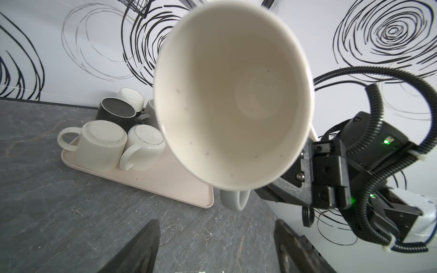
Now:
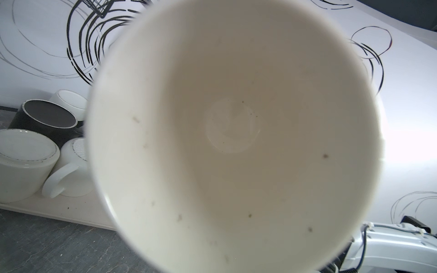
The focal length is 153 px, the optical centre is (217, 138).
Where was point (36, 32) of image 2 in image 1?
[102, 44]
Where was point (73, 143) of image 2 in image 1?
[135, 129]
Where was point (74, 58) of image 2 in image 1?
[128, 60]
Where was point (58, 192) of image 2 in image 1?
[129, 166]
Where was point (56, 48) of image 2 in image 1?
[116, 55]
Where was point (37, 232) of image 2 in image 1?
[120, 194]
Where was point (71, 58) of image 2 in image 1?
[126, 61]
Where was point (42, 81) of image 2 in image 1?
[110, 83]
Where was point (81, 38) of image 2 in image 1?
[131, 42]
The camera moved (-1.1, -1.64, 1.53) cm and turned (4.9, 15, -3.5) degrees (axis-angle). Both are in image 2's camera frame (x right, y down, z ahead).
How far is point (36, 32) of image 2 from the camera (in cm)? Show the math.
Match in image 1: (102, 44)
Lens distortion: small, but non-square pixels can throw off triangulation
Depth by eye ≈ 34.1 cm
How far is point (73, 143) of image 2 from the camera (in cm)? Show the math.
Match in image 1: (135, 129)
Lens distortion: small
Without the rotation = (135, 129) rotated by (-4.9, -15, 3.5) degrees = (74, 134)
Parallax in y = 134 - 143 = -9 px, too small to triangulate
Depth by eye ≈ 29.8 cm
